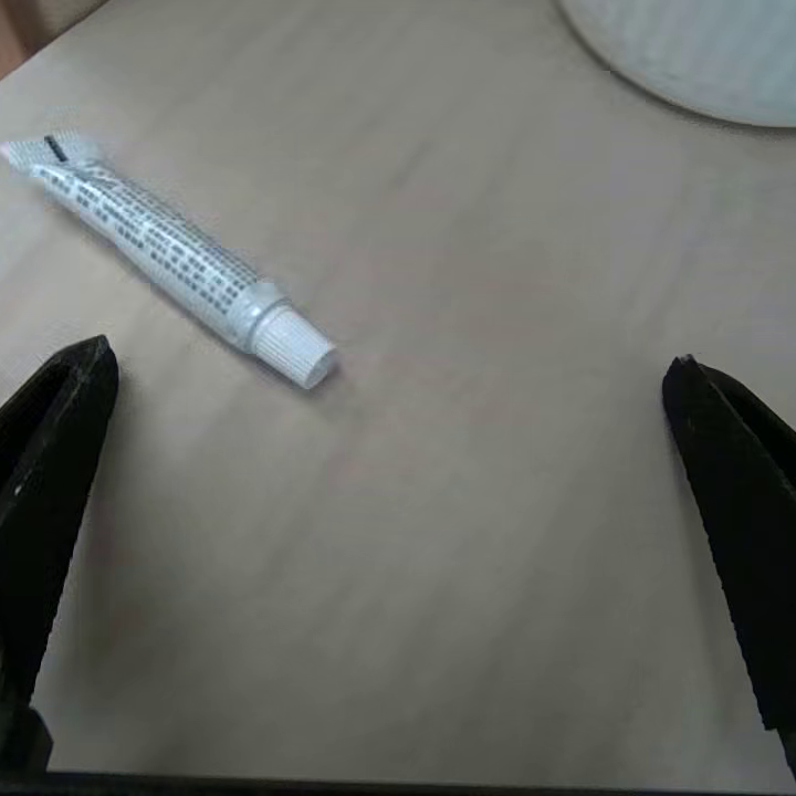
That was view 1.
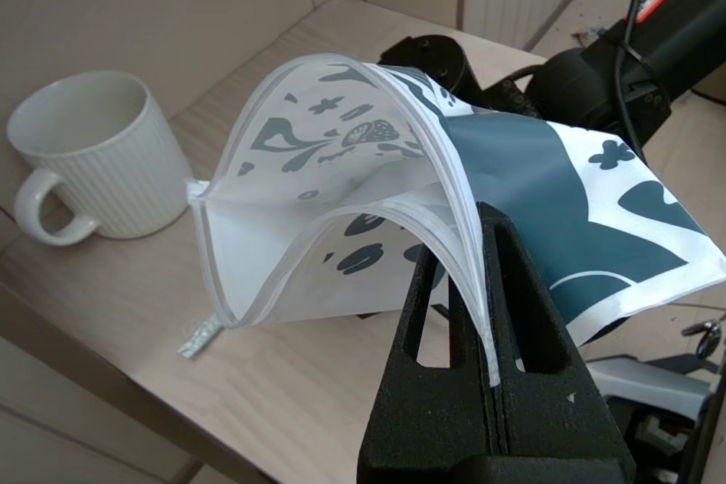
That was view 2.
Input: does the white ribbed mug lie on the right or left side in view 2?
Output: left
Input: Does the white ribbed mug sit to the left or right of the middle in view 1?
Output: right
